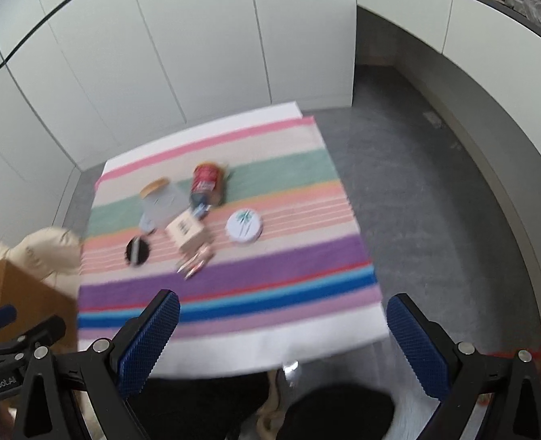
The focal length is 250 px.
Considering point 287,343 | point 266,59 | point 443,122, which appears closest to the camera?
point 287,343

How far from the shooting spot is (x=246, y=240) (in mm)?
377

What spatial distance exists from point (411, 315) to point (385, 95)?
1.530 meters

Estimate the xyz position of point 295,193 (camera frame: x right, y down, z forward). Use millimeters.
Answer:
(43, -45, 420)

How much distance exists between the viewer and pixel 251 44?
884mm

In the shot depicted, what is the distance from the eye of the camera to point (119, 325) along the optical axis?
341mm

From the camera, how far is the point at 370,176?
95.9 centimetres

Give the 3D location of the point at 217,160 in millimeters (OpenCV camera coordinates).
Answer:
(-108, -121, 491)

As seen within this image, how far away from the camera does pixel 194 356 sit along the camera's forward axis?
30.7 cm

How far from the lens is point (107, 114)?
1044 mm

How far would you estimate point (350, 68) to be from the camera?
1.007 meters

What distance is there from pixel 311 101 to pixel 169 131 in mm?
784

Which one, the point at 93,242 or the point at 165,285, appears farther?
the point at 93,242

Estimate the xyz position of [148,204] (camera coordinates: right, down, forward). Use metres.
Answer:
(-0.218, -0.027, 0.408)

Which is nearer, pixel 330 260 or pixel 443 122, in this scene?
pixel 330 260

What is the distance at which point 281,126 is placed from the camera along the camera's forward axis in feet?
1.696

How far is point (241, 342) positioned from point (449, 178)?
1.083m

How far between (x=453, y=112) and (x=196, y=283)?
1.460 meters

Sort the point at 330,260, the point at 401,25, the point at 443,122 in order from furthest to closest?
the point at 443,122 > the point at 401,25 > the point at 330,260

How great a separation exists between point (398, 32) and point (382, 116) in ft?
2.693

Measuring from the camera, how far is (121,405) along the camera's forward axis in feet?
0.143

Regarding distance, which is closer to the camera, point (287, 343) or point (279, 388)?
point (287, 343)

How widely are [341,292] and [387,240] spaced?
58.1 cm
